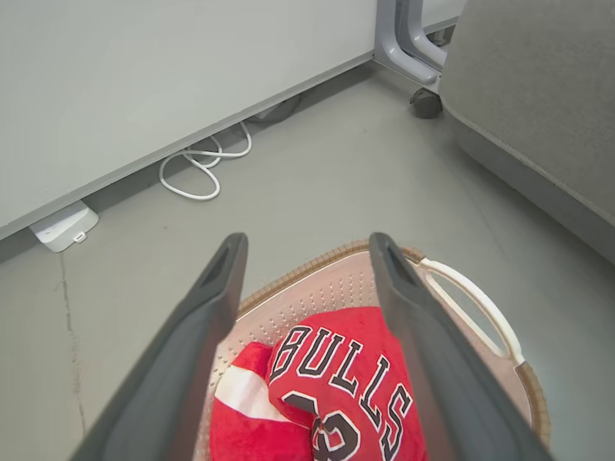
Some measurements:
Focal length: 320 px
Is the spot at pixel 461,436 farther from the camera than the spot at pixel 332,341, or is it the other way around?
Answer:
the spot at pixel 332,341
Give the depth of the spot at pixel 132,57 relative to the camera. I need it in millimetres.
Answer:
439 millimeters
distance camera the spot at pixel 322,102
I need it in millimetres.
Answer:
710 millimeters
Quick one: depth of the spot at pixel 542,102? I need it in millimetres.
Answer:
346 millimeters
